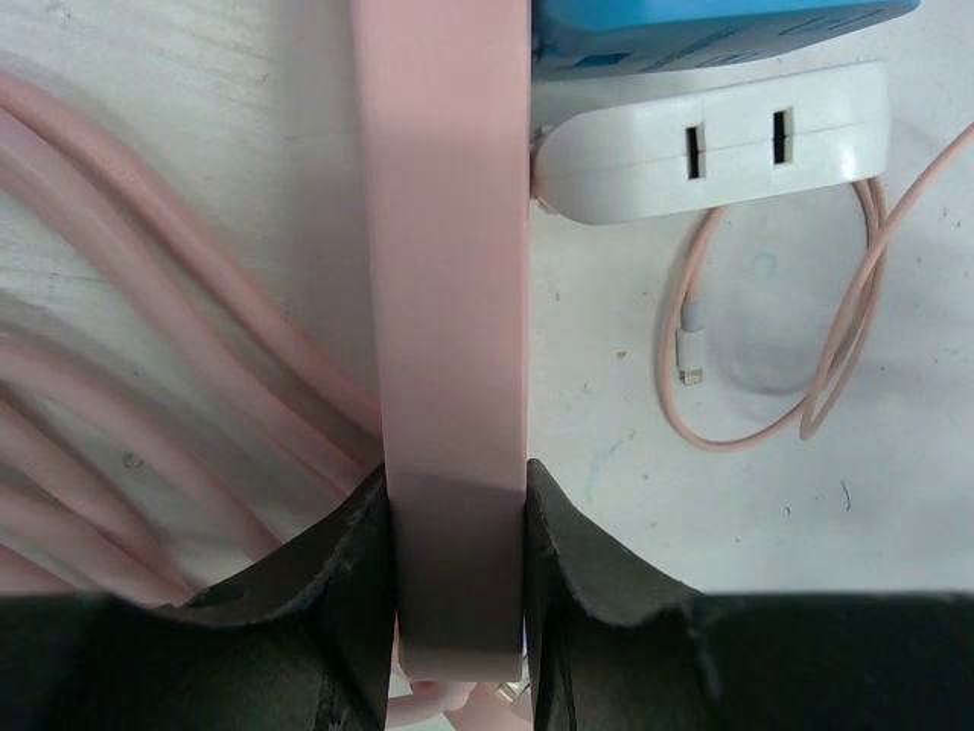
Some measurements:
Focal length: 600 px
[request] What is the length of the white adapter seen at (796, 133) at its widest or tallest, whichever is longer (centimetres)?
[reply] 5.5 centimetres
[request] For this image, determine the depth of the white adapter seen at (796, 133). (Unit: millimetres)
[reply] 88 millimetres
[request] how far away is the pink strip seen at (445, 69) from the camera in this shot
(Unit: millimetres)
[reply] 86 millimetres
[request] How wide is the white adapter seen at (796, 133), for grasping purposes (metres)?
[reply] 0.017 metres
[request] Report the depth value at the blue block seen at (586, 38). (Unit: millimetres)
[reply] 86 millimetres
